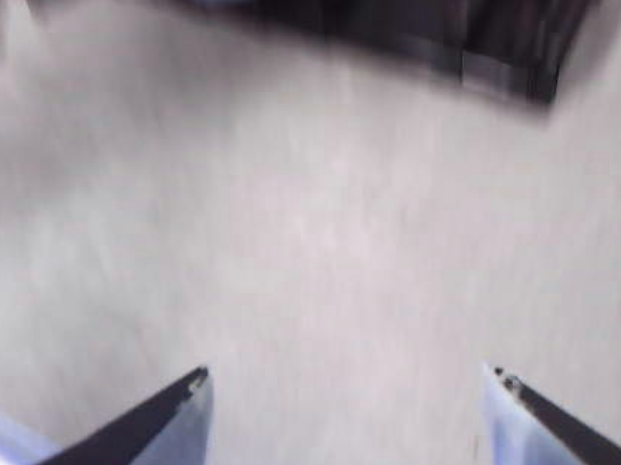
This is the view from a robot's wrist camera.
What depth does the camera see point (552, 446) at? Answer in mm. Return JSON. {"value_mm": 98}
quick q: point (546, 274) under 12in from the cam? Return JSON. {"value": false}
